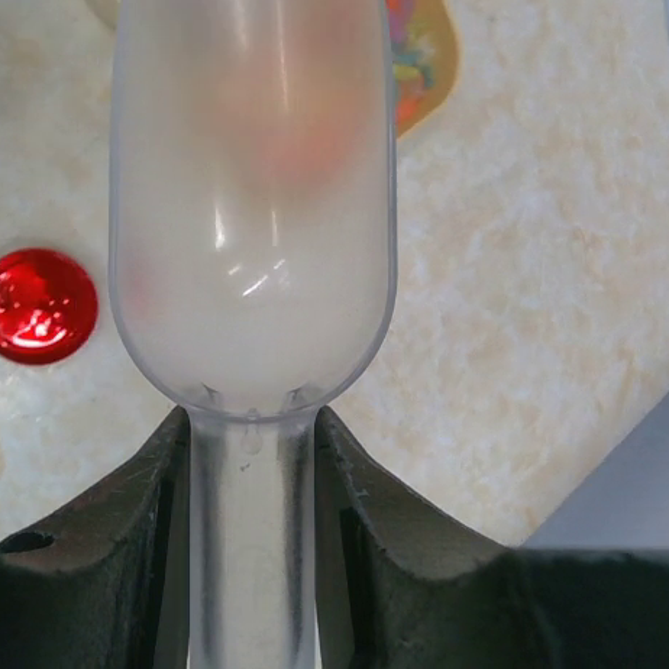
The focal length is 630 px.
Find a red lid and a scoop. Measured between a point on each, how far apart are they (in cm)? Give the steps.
Red lid: at (36, 300), depth ≈ 34.0 cm
Scoop: at (254, 194), depth ≈ 12.3 cm
Difference across the image ≈ 12.6 cm
Depth difference = 34.0 - 12.3 = 21.7 cm
Total distance = √(difference across the image² + depth difference²) = √(12.6² + 21.7²) = 25.1 cm
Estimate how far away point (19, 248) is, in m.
0.340
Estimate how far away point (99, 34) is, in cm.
33.9
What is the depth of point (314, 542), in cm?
11.3
